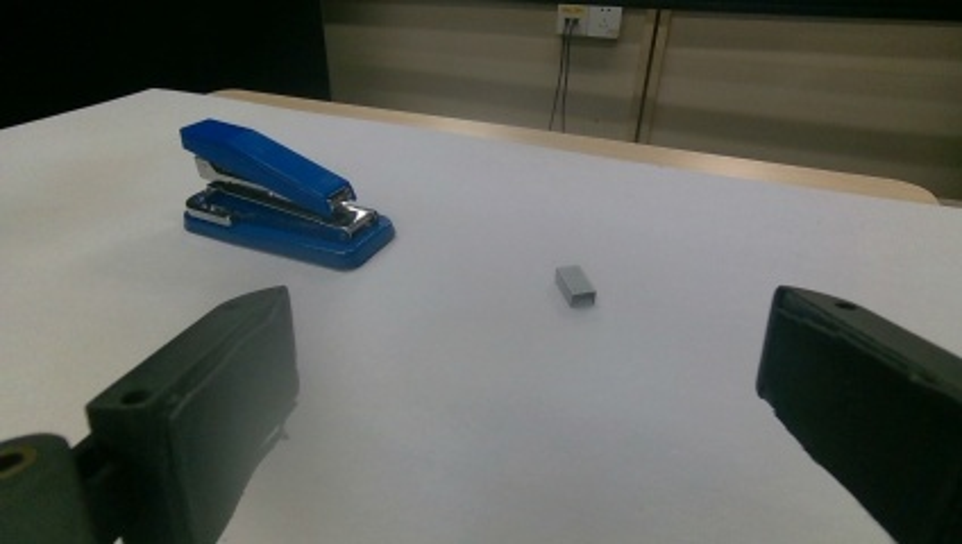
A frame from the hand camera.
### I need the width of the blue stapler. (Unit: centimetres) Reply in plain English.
The blue stapler: about 5.7 centimeters.

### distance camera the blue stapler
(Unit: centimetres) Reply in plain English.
Somewhere near 28.5 centimeters.

